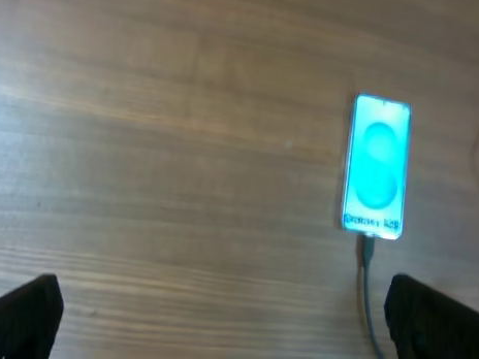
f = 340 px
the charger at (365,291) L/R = Right.
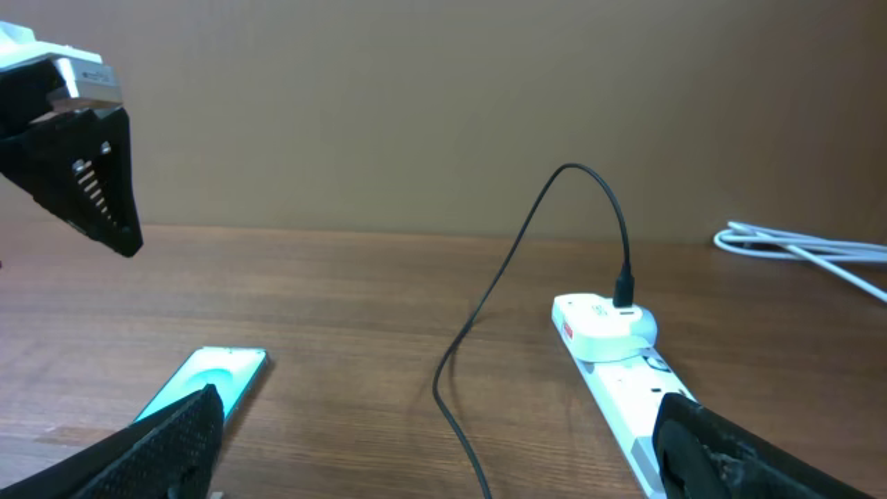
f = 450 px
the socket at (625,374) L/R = Right.
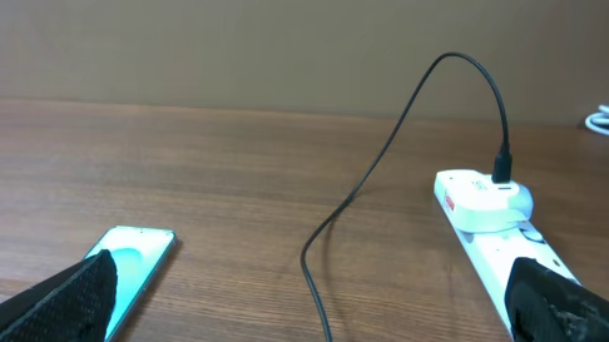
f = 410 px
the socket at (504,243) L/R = Right.
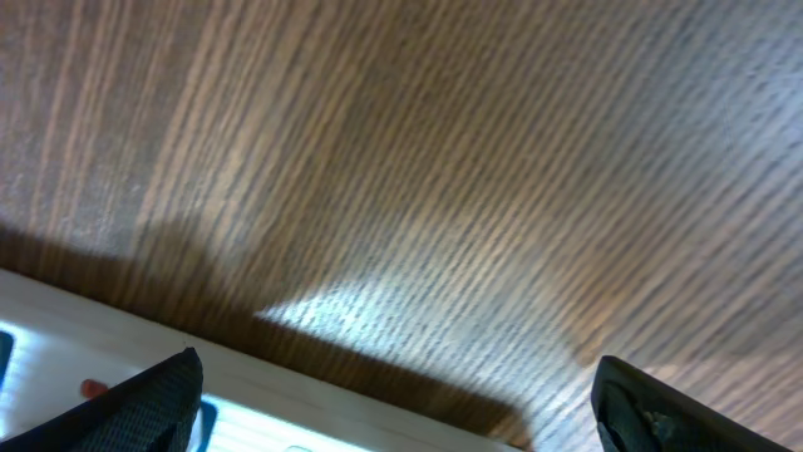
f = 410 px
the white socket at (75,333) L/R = Left.
